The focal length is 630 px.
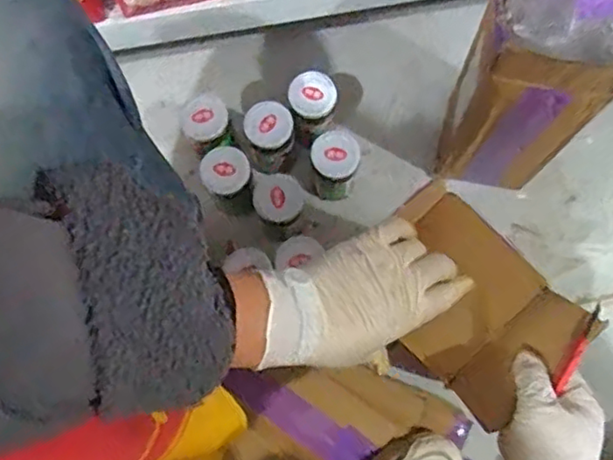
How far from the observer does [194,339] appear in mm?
353

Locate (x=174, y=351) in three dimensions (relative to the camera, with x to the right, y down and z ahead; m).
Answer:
(-0.073, 0.067, 0.347)

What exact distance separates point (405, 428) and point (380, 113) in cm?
42.8

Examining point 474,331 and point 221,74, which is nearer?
point 474,331

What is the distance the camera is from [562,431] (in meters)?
0.40

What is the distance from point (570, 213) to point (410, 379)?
1.046 feet

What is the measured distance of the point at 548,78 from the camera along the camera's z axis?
538mm

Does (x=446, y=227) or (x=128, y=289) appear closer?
(x=128, y=289)

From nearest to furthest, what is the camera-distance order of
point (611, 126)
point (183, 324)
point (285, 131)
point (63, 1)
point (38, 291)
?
point (38, 291), point (183, 324), point (63, 1), point (285, 131), point (611, 126)

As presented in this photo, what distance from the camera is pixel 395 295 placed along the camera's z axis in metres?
0.45

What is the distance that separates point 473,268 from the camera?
1.732ft

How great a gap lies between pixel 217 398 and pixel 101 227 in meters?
0.27

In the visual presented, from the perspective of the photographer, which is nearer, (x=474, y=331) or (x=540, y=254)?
(x=474, y=331)

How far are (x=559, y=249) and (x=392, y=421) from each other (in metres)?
0.32

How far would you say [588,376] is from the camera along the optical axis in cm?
78.8

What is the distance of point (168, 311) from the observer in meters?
0.34

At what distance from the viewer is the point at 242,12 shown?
2.391 feet

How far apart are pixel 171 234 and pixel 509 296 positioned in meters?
0.30

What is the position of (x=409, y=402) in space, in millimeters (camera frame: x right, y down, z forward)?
(126, 211, 765)

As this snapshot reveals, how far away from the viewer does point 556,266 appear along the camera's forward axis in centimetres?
82.8

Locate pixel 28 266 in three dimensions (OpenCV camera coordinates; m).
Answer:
(-0.132, 0.017, 0.301)

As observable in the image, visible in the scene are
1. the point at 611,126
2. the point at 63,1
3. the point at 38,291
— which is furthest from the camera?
the point at 611,126

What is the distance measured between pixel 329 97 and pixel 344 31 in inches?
6.53
